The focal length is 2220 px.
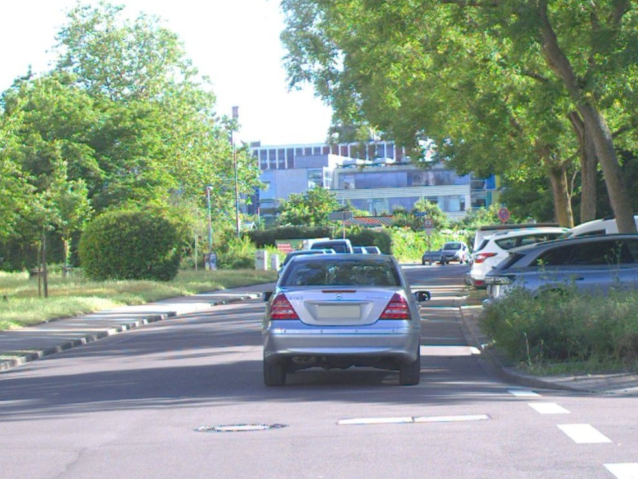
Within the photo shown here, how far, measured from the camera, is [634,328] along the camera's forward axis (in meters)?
25.5

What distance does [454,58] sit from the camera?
53258mm

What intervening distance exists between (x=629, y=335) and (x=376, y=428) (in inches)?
307

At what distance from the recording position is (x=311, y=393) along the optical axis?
22938mm

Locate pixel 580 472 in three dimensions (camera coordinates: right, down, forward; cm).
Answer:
(170, 150, 1438)

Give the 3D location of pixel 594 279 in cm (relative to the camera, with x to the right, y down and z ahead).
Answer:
(368, 53, 2962)

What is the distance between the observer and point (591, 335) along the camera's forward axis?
26.0 meters

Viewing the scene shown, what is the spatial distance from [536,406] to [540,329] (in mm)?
6717

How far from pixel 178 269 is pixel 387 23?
33927 mm

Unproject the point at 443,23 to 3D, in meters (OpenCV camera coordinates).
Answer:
(2.70, -4.67, 48.26)

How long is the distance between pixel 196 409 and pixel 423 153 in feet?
169

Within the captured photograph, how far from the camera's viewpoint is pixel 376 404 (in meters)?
21.2

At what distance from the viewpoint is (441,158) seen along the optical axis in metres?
71.1

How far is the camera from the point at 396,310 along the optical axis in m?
22.6

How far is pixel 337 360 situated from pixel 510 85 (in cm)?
3301

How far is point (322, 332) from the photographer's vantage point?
22521 mm

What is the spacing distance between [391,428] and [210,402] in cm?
429

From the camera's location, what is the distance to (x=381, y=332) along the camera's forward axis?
2252 cm
